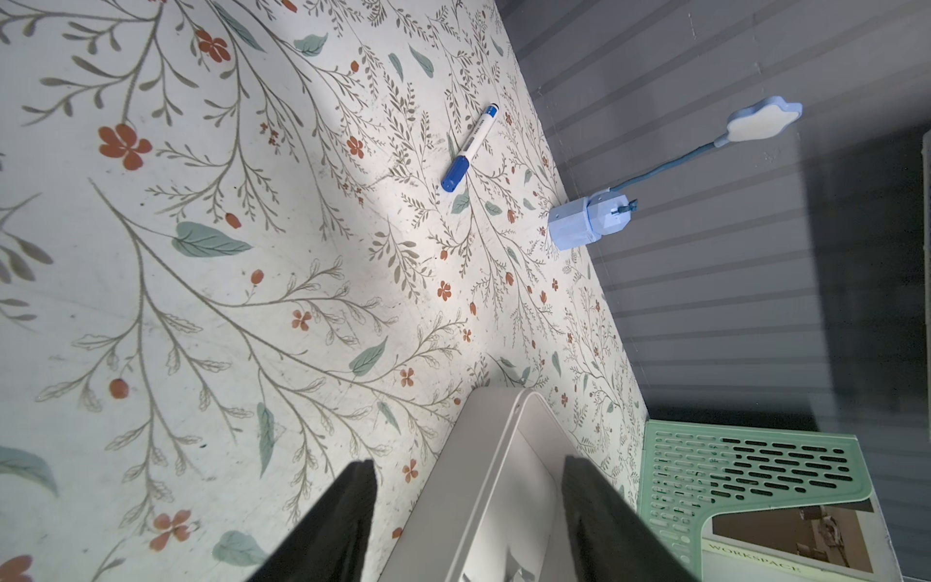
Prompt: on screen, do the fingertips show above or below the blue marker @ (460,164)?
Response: Below

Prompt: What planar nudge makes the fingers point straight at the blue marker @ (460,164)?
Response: Left by 0.003 m; up by 0.048 m

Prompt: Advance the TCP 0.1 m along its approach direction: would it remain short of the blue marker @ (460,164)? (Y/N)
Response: Y

